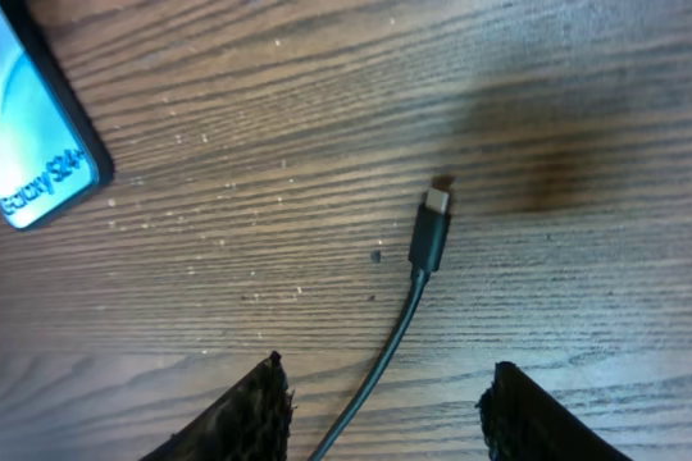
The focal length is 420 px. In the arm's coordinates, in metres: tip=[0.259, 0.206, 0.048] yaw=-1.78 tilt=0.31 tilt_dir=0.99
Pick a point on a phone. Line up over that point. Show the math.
Phone: at (50, 161)
Going straight down, the gripper lands at: (442, 278)
Error right in the image ≈ -0.171 m
Error up in the image ≈ 0.034 m
Image right, in the arm's axes = (cos(yaw), sin(yaw)) = (cos(-1.78), sin(-1.78)) = (-0.208, -0.978)
Image up, in the arm's axes = (-sin(yaw), cos(yaw)) = (0.978, -0.208)
Move = error right × image right + error up × image up = -0.171 × (-0.208, -0.978) + 0.034 × (0.978, -0.208) = (0.069, 0.160) m
Target = tip + move = (0.259, 0.206) + (0.069, 0.160) = (0.328, 0.366) m
Distance to move = √(0.069² + 0.160²) = 0.174 m
Lined up before the move (within 0.02 m)? 0.174 ≥ 0.02, so no
